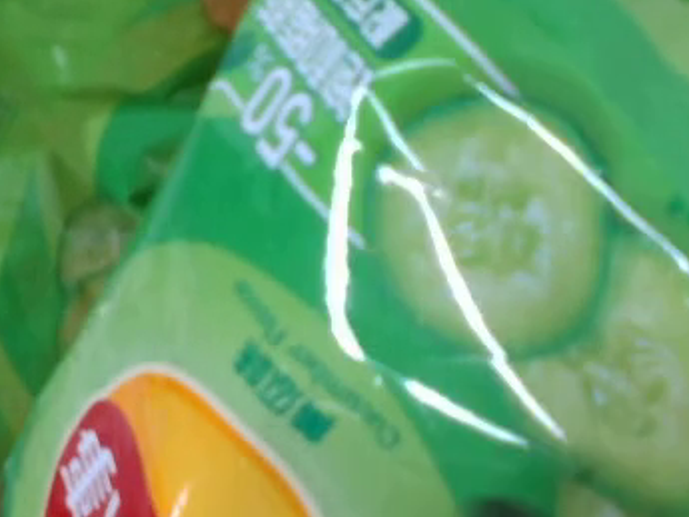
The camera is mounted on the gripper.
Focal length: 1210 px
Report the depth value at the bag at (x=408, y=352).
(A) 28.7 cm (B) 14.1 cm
B
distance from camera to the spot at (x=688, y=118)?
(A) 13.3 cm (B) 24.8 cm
A
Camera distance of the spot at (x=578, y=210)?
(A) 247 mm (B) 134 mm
B
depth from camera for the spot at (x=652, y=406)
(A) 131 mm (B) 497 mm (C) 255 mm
A
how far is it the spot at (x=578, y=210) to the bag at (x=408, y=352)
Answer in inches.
1.0 in
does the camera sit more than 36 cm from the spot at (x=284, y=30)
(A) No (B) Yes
A
